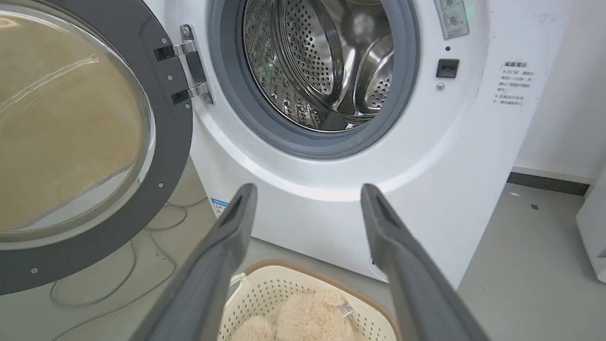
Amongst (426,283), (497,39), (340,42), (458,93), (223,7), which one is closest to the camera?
(426,283)

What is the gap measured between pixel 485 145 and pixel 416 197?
124mm

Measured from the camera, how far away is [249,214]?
0.097 meters

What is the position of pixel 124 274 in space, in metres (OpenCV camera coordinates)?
(-0.493, 0.285, 0.706)

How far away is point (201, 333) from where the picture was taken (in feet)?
0.198

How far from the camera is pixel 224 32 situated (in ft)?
1.429

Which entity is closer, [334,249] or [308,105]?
[334,249]

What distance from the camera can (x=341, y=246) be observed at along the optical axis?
1.851ft

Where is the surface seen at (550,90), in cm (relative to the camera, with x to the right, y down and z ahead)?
(63.1, -20.5, 64.6)

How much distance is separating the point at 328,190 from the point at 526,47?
34.4cm

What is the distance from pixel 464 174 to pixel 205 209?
2.549 ft

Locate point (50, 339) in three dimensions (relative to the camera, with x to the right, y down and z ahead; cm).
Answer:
(-58.1, 38.9, 56.2)

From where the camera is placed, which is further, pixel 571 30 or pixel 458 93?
pixel 571 30

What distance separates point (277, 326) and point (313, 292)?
85mm

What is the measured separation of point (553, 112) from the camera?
0.668 m

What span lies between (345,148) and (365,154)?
33 millimetres

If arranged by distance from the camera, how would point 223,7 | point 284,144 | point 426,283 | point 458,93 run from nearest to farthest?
point 426,283 < point 458,93 < point 223,7 < point 284,144

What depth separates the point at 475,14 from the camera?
0.888ft

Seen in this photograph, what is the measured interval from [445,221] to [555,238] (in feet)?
1.589

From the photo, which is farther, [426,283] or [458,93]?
[458,93]

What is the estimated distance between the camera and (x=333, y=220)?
20.84 inches

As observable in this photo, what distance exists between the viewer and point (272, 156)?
0.531 meters

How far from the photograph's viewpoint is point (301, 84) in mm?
792
